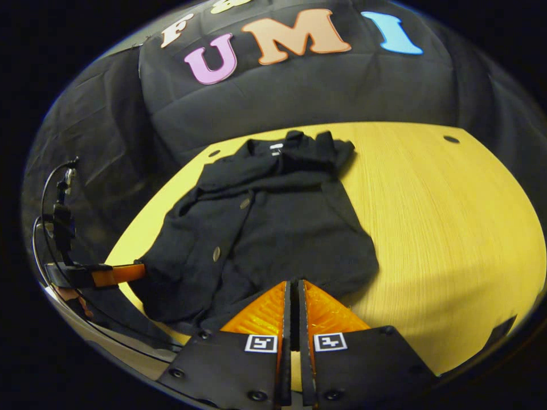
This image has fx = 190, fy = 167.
Q1. How far is the garment @ [271, 228] from where the picture was taken, in inches?
A1. The garment @ [271, 228] appears at a camera distance of 10.5 inches.

Q2. How far off is pixel [314, 288] from whoever took this picture, in inches?
A2. The camera is separated from pixel [314, 288] by 4.7 inches.

Q3. What's the distance to pixel [147, 277] from the camera position, in inches?
A3. Seen from the camera, pixel [147, 277] lies at a depth of 9.1 inches.

